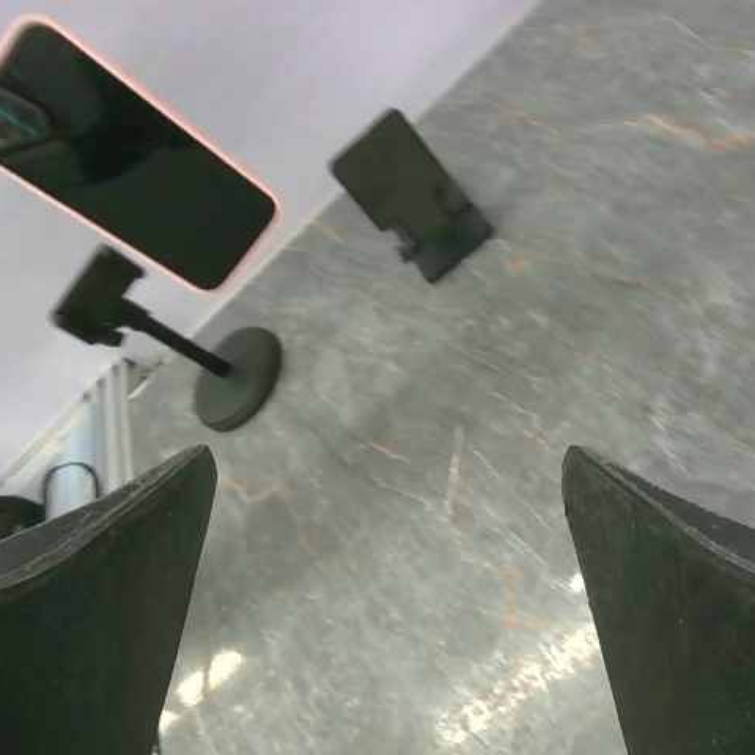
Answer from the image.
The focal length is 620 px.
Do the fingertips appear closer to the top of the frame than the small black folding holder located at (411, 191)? no
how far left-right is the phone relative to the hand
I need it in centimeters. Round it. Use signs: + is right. -13
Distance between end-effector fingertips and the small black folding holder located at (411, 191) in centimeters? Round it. 36
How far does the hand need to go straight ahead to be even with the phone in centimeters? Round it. 21
